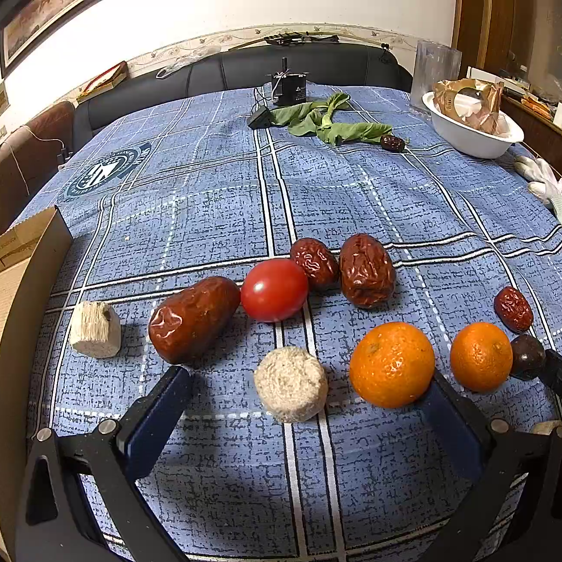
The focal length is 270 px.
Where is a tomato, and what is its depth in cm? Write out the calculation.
Position in the image: (274, 290)
Edge pixels: (240, 292), (308, 288)
Span in the image = √((308 − 240)² + (292 − 288)²) = 68 px
Actual span ≈ 3.1 cm
Distance = focal length × actual span / span in the image = 270 × 3.1 / 68 = 12.3 cm
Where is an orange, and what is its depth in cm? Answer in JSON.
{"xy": [392, 364], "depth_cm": 8.9}
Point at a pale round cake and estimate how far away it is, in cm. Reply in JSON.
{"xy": [291, 384], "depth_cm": 8.3}
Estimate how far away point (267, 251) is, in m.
0.16
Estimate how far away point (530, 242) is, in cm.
17.0
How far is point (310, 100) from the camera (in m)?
0.37
